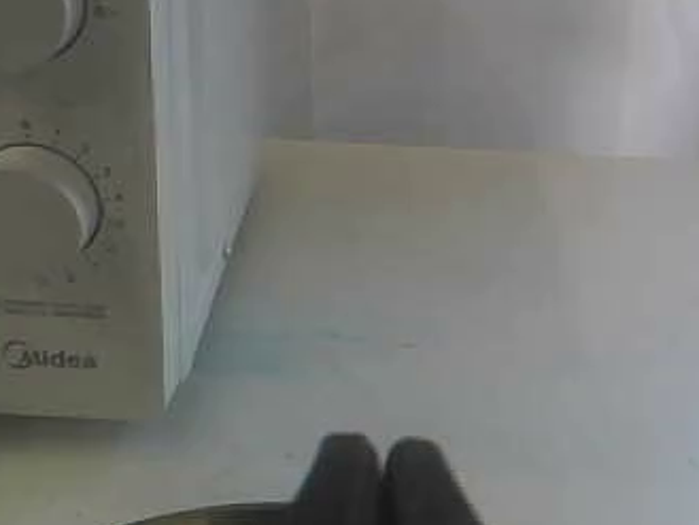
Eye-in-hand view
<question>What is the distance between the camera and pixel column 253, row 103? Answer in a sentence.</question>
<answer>Along the camera's viewing axis, pixel column 253, row 103 is 66.0 centimetres out.</answer>
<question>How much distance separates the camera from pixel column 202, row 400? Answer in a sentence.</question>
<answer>Measured from the camera, pixel column 202, row 400 is 48.4 centimetres away.</answer>
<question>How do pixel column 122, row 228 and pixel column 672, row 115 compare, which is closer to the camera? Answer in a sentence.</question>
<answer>Between pixel column 672, row 115 and pixel column 122, row 228, the nearer to the camera turns out to be pixel column 122, row 228.</answer>
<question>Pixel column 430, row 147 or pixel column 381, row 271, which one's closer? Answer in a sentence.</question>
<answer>Of pixel column 430, row 147 and pixel column 381, row 271, the one nearer the lens is pixel column 381, row 271.</answer>
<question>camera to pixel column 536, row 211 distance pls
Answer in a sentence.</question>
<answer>From the viewpoint of this photo, pixel column 536, row 211 is 69.6 centimetres away.</answer>
